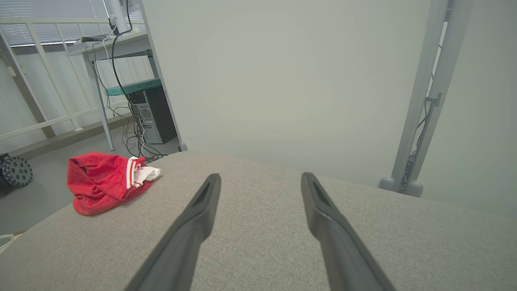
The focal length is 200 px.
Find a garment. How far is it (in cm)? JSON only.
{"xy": [106, 181], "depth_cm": 40.7}
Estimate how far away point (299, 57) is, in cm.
61.0
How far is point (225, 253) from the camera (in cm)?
28.1
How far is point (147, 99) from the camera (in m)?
1.62
